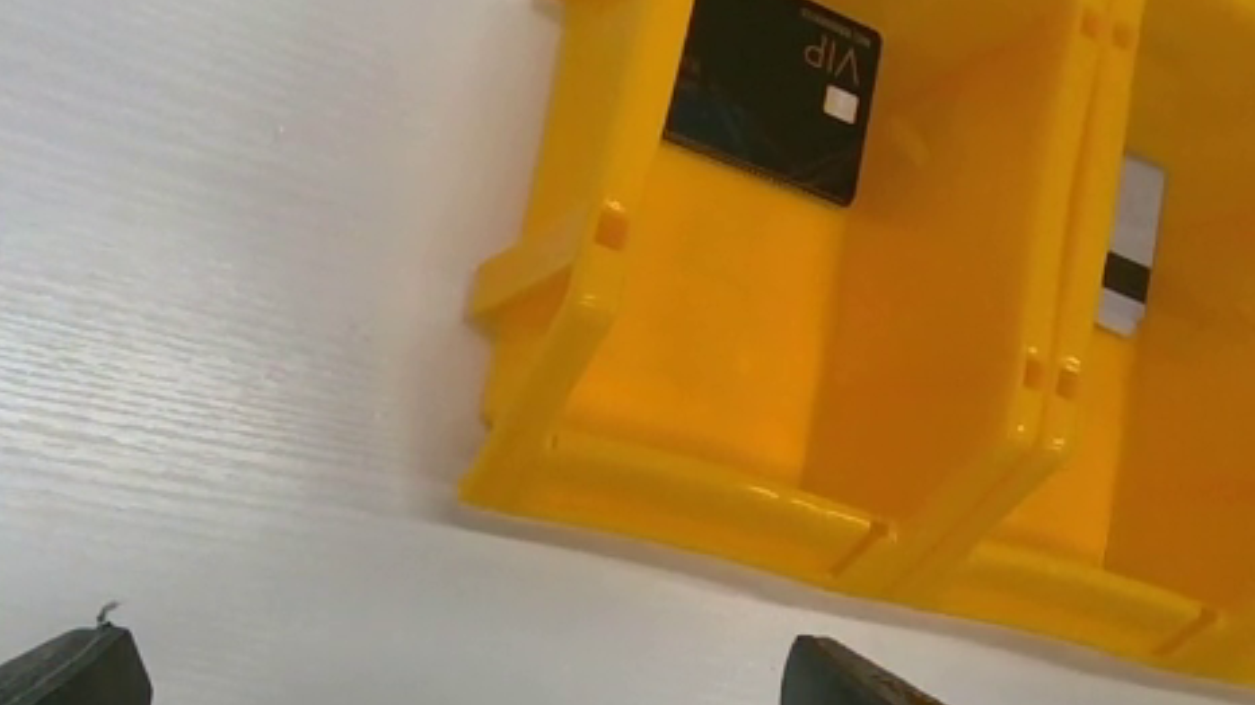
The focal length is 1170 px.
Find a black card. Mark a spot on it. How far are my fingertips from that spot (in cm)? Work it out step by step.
Where the fingertips would meet: pixel (457, 655), depth ≈ 14.9 cm
Black card: pixel (771, 76), depth ≈ 32.6 cm
Ahead = object depth - fingertip depth = 32.6 - 14.9 = 17.7 cm
Right of the fingertips ≈ 8.2 cm
Down from the fingertips ≈ -14.2 cm
Total distance = sqrt(ahead^2 + right^2 + down^2) = sqrt(17.7^2 + 8.2^2 + (-14.2)^2) = 24.1 cm
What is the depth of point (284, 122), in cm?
28.5
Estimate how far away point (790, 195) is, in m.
0.334
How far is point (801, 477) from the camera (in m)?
0.333
